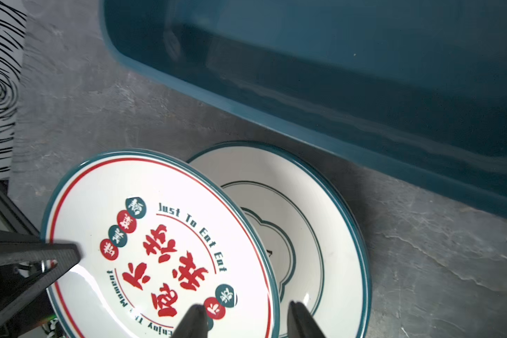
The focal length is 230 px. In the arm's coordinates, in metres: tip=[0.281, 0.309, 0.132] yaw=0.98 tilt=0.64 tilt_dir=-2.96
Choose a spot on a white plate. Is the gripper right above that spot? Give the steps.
White plate: at (147, 219)
Where the gripper would land: (303, 244)
Offset right in the image ≈ -0.105 m
Offset up in the image ≈ 0.021 m
Image right, in the arm's axes = (cos(yaw), sin(yaw)) = (cos(0.98), sin(0.98)) = (0.557, 0.830)
Image up, in the arm's axes = (-sin(yaw), cos(yaw)) = (-0.830, 0.557)
Move = offset right × image right + offset up × image up = -0.105 × (0.557, 0.830) + 0.021 × (-0.830, 0.557) = (-0.076, -0.075) m
Target = tip + move = (0.281, 0.309) + (-0.076, -0.075) = (0.205, 0.234) m
Length of the move = √((-0.076)² + (-0.075)²) = 0.107 m
Lined up (within 0.02 m)? 0.107 ≥ 0.02, so no
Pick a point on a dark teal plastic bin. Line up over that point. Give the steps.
Dark teal plastic bin: at (426, 75)
Where the gripper would land: (303, 244)
Offset right in the image ≈ 0.080 m
Offset up in the image ≈ 0.114 m
Image right, in the arm's axes = (cos(yaw), sin(yaw)) = (cos(0.98), sin(0.98)) = (0.557, 0.830)
Image up, in the arm's axes = (-sin(yaw), cos(yaw)) = (-0.830, 0.557)
Move = offset right × image right + offset up × image up = 0.080 × (0.557, 0.830) + 0.114 × (-0.830, 0.557) = (-0.050, 0.130) m
Target = tip + move = (0.281, 0.309) + (-0.050, 0.130) = (0.231, 0.439) m
Length of the move = √((-0.050)² + 0.130²) = 0.139 m
Lined up to begin with (within 0.02 m)? 0.139 ≥ 0.02, so no
